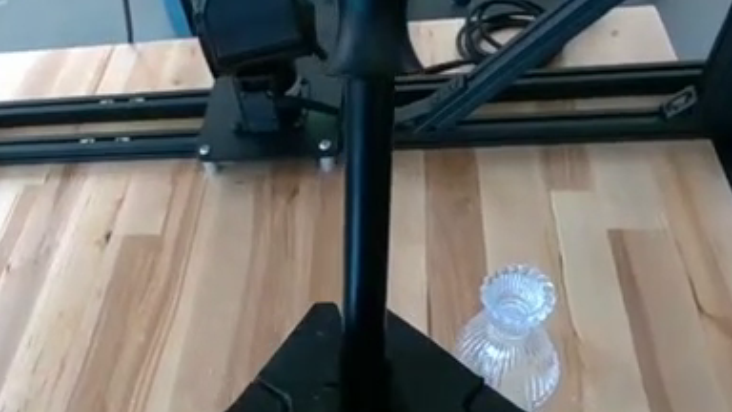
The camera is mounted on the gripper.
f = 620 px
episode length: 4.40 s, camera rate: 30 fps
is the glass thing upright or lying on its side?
standing upright

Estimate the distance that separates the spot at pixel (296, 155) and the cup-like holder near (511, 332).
24.4 centimeters

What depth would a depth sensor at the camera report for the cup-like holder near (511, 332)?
35.9 centimeters

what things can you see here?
a clear ribbed glass vase, a wooden tabletop, black metal rails, a black cable and part of a black gripper.

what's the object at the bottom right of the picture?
it's a clear ribbed glass vase or holder with a scalloped rim.

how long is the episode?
4.40 s

